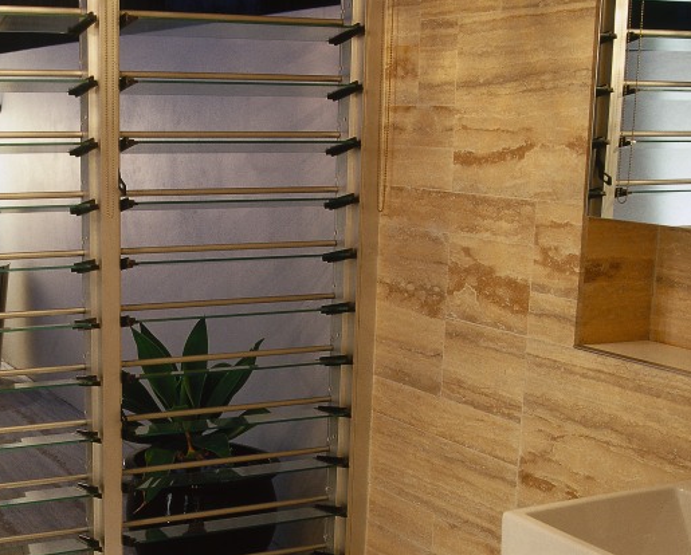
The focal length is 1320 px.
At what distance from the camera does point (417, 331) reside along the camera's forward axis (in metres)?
3.37

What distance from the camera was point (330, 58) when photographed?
11.5 feet

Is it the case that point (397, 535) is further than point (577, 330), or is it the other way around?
point (397, 535)

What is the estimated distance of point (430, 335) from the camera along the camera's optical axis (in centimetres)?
332

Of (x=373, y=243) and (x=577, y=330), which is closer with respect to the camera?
(x=577, y=330)

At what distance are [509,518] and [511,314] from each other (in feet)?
2.55

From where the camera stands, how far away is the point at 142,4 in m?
3.21

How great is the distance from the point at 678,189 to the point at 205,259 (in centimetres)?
121

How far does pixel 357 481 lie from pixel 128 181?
1.02 metres

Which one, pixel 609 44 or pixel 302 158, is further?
pixel 302 158

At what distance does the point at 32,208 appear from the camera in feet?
10.2

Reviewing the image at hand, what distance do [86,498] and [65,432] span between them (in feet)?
0.64

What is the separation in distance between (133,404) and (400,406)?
0.69 m

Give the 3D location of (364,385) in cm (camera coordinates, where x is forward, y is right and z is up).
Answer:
(354, 5, -29)

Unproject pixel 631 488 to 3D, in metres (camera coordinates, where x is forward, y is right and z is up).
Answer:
(2.66, 0.55, -0.42)

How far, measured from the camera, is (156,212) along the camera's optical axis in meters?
3.28

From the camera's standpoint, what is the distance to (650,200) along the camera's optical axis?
8.94 ft

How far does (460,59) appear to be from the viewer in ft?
10.4

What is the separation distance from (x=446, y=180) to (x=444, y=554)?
910mm

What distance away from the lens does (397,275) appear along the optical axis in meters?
3.44

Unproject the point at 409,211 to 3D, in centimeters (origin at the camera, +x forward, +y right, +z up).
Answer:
(338, 15, 16)
